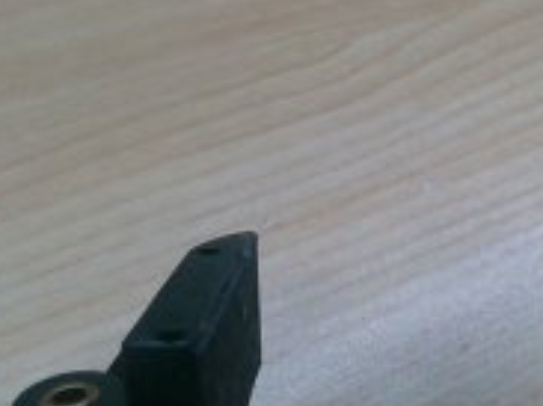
- Determine whether the point at (x=491, y=342) is positioned at a distance of less than 6 cm from the camera. Return a boolean.
= False
- Determine whether the point at (x=179, y=28) is positioned at a distance of less than 44 cm from the camera. Return a boolean.
= True
- Determine whether the point at (x=25, y=354) is positioned at a distance of less than 30 cm from the camera. Return a boolean.
= True
- Determine whether the point at (x=351, y=244) is positioned at a distance of less than 20 cm from the camera. Return a boolean.
= True
- Determine whether the point at (x=40, y=75) is positioned at a distance of less than 13 cm from the camera. Return a boolean.
= False
- Determine whether the point at (x=318, y=306) is positioned at a distance of less than 6 cm from the camera. Return a boolean.
= False
